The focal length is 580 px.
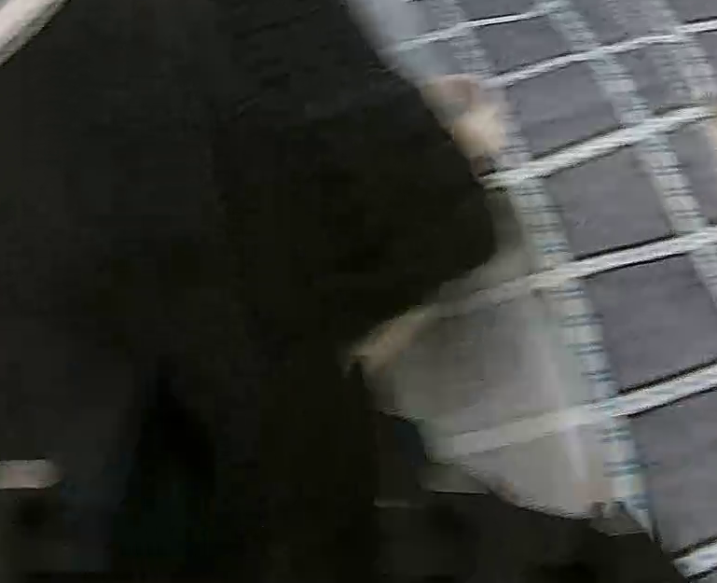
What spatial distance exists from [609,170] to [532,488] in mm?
88

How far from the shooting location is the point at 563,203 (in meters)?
0.15

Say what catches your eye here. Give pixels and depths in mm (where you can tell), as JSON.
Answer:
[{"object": "gray checked cloth", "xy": [631, 166], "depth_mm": 146}, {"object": "pants", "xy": [81, 240]}]

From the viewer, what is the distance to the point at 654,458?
10.6 cm

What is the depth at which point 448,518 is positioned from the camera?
0.08 metres

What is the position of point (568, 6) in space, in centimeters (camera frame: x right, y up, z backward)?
(8.4, 10.2, -18.8)

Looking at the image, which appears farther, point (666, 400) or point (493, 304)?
point (493, 304)

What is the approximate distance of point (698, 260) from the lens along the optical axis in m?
0.13

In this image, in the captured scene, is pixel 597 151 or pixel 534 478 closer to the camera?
pixel 534 478

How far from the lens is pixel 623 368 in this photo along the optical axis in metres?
0.12

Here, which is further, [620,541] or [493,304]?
[493,304]

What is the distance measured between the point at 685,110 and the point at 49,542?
0.19 m

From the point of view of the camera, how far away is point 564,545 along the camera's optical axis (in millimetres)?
73

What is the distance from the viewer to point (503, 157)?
159 mm

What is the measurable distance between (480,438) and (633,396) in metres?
0.04

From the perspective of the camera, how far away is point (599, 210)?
0.14m

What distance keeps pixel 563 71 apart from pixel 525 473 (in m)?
0.13

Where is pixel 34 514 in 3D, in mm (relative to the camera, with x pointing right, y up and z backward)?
(-44, -34, -69)
